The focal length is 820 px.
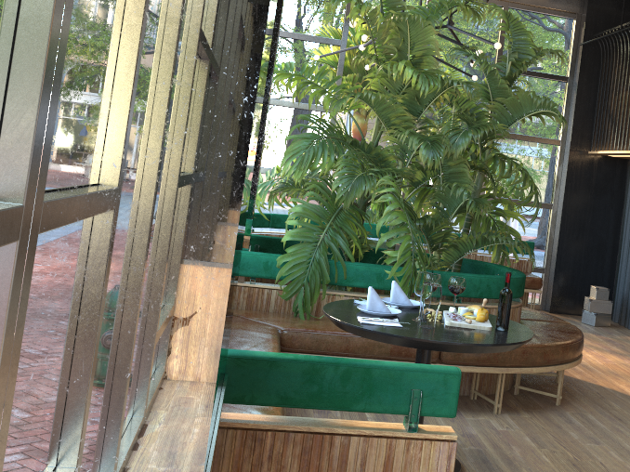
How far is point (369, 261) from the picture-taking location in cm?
688

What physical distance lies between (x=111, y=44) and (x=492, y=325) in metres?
3.09

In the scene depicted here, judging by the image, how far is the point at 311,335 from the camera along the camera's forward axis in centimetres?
519

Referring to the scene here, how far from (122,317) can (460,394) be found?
14.6ft

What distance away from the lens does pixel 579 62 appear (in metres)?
9.80

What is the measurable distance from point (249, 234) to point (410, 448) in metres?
3.08

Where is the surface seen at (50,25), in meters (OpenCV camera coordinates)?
(-0.48, -0.39, 1.59)

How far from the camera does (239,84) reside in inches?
66.3

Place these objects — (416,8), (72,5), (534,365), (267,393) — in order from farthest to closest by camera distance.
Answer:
1. (416,8)
2. (534,365)
3. (267,393)
4. (72,5)

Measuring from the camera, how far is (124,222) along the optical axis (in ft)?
5.57

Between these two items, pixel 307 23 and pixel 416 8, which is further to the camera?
pixel 307 23

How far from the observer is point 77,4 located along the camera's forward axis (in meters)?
1.65

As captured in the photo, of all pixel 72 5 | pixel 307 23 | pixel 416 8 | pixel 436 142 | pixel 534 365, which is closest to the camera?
pixel 72 5

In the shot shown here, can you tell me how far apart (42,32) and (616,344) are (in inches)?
309

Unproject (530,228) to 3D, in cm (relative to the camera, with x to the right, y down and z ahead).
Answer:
(269, -8, 1017)

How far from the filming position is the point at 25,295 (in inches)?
67.0

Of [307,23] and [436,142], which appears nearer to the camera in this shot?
[436,142]

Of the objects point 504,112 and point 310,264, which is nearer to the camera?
point 310,264

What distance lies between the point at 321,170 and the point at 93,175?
160 inches

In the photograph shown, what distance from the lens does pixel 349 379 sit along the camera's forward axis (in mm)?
2813

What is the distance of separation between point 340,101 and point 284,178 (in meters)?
1.39

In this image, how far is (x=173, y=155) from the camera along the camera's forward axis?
1692 mm

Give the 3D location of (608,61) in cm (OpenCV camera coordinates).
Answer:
(356, -211, 957)
